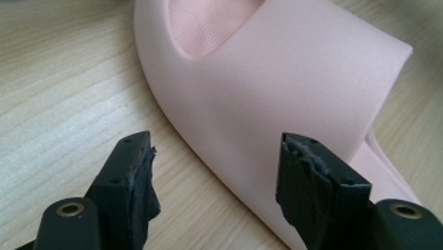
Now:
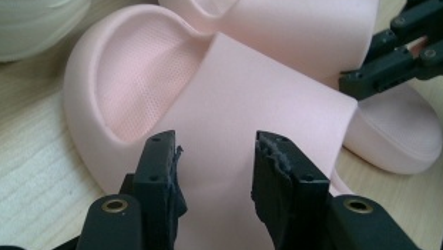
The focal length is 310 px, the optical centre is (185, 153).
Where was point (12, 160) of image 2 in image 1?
[78, 65]
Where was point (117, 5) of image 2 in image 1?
out of view
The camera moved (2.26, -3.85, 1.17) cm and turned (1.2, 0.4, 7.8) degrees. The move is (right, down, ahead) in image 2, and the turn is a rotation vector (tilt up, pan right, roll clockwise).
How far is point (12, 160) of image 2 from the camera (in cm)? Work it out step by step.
In image 1: (78, 65)
Lens distortion: small
With the camera's turn undone = (78, 65) rotated by (-1.2, -0.4, -7.8) degrees = (66, 87)
Shift in y = 87 - 160 = -73 px
Pixels from centre = 87 - 153 = -66 px
Depth = (focal length × move down - pixels from centre × move ahead) / shift = (310 × (-3.85) - (-66) × 1.17) / (-73) = (-1193.5 - (-77.22)) / (-73) = -1116.28 / (-73) = 15.3 cm
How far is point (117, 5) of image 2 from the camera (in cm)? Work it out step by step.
In image 1: out of view, so can't triangulate
Estimated depth ≈ 21.2 cm
